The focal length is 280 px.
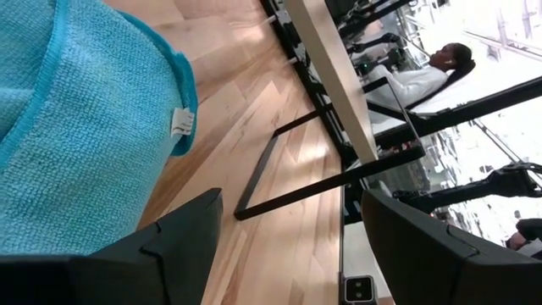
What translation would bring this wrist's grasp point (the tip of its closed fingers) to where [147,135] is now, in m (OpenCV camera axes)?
(-0.086, -0.031, 0.057)

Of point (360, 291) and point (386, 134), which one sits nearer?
point (360, 291)

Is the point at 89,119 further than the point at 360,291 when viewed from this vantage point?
No

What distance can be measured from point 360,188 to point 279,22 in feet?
1.720

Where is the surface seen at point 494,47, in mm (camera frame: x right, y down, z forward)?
(2826, -1364, 3452)

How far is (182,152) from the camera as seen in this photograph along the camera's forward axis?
0.230 metres

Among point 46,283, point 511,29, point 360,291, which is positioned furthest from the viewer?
point 511,29

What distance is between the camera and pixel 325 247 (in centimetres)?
46.4

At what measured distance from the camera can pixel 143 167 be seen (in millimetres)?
165

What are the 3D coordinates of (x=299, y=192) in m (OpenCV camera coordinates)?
(0.024, 0.034, 0.248)

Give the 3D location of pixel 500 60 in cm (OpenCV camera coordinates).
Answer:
(288.0, -119.4, 342.7)

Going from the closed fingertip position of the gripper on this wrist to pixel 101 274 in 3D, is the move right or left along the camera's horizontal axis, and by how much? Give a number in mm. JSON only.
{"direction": "left", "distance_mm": 36}

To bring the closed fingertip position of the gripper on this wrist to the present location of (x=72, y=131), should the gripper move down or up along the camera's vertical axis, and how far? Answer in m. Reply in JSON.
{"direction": "up", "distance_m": 0.031}

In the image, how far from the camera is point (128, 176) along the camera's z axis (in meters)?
0.157

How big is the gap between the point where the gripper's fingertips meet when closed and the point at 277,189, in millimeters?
281

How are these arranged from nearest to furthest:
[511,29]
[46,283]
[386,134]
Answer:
[46,283] → [386,134] → [511,29]

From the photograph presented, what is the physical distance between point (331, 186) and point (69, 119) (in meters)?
0.186

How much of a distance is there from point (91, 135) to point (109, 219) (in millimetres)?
46

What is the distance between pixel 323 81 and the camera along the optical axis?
0.201 meters

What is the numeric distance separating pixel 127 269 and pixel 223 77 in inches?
13.73

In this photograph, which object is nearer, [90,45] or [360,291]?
[90,45]

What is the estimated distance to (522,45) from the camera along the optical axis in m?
3.321

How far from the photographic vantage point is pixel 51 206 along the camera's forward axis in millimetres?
131

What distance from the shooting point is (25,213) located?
12.5cm

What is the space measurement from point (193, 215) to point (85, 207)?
0.097m

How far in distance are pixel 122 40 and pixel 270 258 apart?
10.02 inches

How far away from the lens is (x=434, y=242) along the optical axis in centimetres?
6.6
